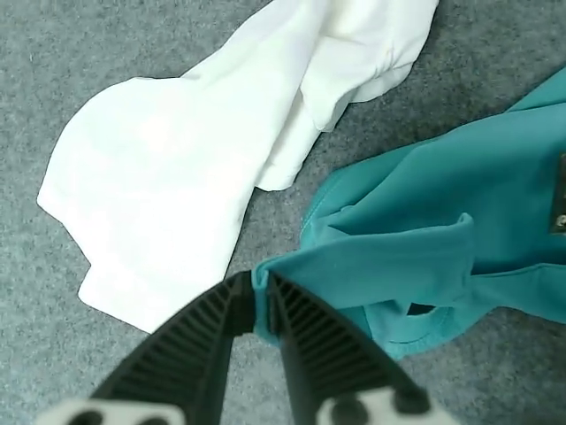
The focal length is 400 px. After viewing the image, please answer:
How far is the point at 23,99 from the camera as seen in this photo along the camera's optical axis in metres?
0.327

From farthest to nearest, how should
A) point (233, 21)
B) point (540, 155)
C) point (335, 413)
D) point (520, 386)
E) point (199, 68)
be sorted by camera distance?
point (233, 21), point (199, 68), point (520, 386), point (540, 155), point (335, 413)

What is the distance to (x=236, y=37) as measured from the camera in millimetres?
246

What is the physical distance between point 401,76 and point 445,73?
0.091 feet

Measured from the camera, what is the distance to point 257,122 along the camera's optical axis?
22.5cm

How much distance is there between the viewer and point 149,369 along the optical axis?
86mm

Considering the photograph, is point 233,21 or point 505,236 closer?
point 505,236

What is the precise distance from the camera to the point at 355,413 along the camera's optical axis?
0.240 feet

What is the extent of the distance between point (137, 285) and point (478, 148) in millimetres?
225

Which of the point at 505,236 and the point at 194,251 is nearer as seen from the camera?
the point at 505,236

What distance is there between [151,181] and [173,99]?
5.5cm

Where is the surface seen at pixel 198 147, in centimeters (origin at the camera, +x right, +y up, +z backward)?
(-5.1, 4.0, -24.5)

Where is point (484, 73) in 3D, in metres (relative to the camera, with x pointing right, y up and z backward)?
(0.122, 0.083, -0.240)

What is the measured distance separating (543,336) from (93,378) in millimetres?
296

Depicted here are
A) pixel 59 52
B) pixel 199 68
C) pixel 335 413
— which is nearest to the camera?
pixel 335 413

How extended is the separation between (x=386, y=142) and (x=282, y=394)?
17.3cm

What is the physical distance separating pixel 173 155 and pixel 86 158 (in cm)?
7.2

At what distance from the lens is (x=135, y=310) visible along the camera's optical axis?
0.277 meters

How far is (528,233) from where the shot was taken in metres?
0.199

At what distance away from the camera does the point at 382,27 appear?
219 mm

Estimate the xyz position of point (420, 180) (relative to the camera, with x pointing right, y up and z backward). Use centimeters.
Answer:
(6.6, 1.6, -18.8)

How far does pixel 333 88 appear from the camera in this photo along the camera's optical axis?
0.716 feet
